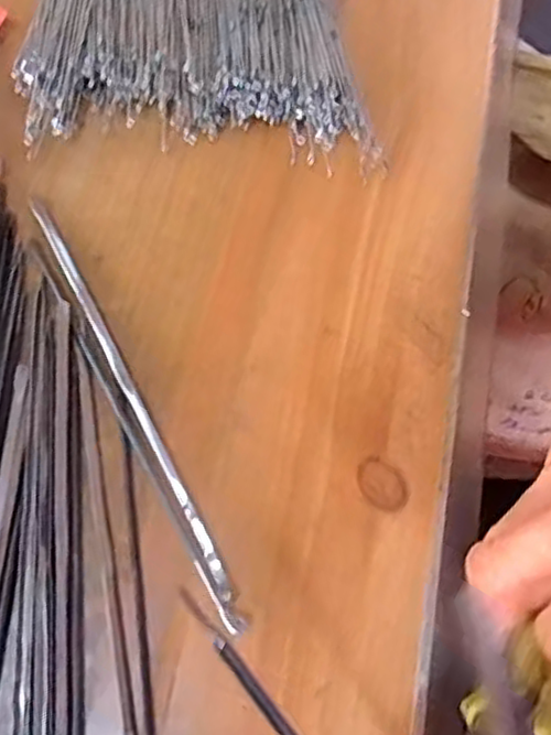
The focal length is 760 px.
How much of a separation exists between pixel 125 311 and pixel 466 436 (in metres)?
0.144

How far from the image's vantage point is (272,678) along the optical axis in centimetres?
27.0

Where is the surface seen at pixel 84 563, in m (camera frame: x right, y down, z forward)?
(-0.068, 0.069, 0.272)

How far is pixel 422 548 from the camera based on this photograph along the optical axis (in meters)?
0.288

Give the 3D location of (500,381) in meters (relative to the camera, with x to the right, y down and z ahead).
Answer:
(0.224, 0.012, 0.775)

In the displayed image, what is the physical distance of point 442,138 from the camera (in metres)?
0.354

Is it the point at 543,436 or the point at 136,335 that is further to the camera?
the point at 543,436

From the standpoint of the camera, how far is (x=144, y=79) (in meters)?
0.321

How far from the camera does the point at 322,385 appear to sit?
11.96 inches

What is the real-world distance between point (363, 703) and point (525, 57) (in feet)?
1.199

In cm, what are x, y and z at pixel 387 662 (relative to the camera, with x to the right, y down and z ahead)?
(3.8, 10.1, 27.5)

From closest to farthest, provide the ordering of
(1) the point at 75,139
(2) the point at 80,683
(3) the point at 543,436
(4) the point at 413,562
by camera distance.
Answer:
(2) the point at 80,683 < (4) the point at 413,562 < (1) the point at 75,139 < (3) the point at 543,436

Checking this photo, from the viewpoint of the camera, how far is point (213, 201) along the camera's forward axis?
0.323 metres

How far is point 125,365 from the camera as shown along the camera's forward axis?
29.3cm

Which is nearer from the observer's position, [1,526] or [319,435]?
[1,526]

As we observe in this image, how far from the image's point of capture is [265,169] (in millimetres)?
328

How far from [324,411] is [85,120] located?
0.547 ft

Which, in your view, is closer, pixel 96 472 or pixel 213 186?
pixel 96 472

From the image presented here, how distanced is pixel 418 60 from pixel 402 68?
0.010m

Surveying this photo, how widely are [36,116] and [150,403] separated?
0.436ft

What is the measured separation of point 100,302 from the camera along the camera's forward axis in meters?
0.302

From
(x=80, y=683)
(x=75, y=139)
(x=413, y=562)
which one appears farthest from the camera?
(x=75, y=139)

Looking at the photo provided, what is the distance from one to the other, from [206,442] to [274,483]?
0.030m
